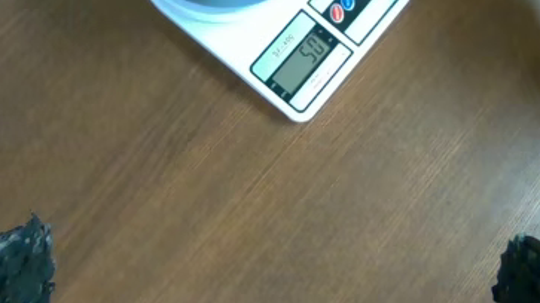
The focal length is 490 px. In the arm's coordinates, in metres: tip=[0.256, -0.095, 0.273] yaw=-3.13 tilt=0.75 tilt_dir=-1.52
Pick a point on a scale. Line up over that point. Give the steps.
Scale: pixel (293, 40)
Going straight down, the gripper lands at: (291, 239)
Gap right in the image: about 0.001 m
Gap up in the image: about 0.154 m
Image right, in the arm's axes = (cos(yaw), sin(yaw)) = (cos(-3.13), sin(-3.13)) = (-1.000, -0.012)
Image up, in the arm's axes = (-sin(yaw), cos(yaw)) = (0.012, -1.000)
Move = gap right * image right + gap up * image up = 0.001 * (-1.000, -0.012) + 0.154 * (0.012, -1.000) = (0.001, -0.154) m
Goal = tip + move = (0.256, -0.095) + (0.001, -0.154) = (0.257, -0.249) m
Distance to move = sqrt(0.001^2 + (-0.154)^2) = 0.154 m
Already lined up (within 0.02 m)? 0.154 >= 0.02, so no
